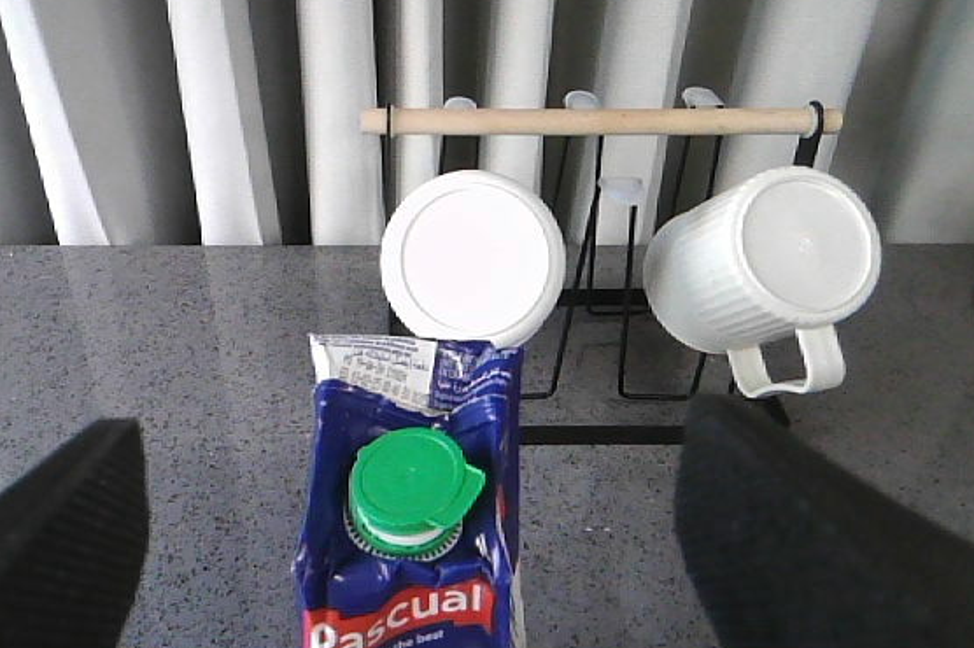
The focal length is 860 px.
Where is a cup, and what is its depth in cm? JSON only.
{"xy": [775, 260], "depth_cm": 39.0}
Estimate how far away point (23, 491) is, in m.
0.083
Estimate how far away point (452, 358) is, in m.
0.255
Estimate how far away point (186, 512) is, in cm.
44.7
